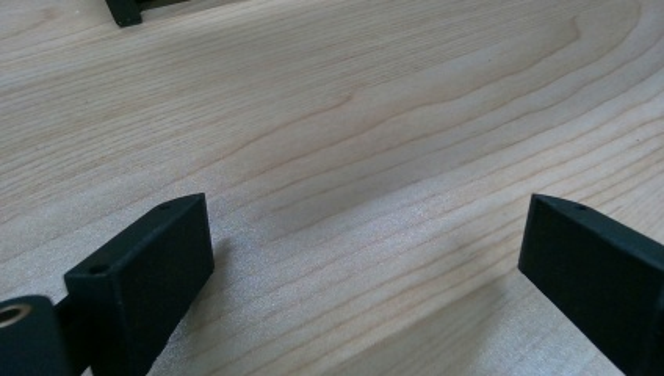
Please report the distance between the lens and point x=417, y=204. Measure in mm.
The camera is 139 mm from point x=417, y=204.

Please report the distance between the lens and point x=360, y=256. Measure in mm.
The camera is 126 mm from point x=360, y=256.

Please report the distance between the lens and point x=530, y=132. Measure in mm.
The camera is 164 mm from point x=530, y=132.

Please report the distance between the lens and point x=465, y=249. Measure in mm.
The camera is 132 mm from point x=465, y=249.

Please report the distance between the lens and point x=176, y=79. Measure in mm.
The camera is 154 mm from point x=176, y=79.

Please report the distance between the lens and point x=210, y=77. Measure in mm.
The camera is 157 mm from point x=210, y=77.

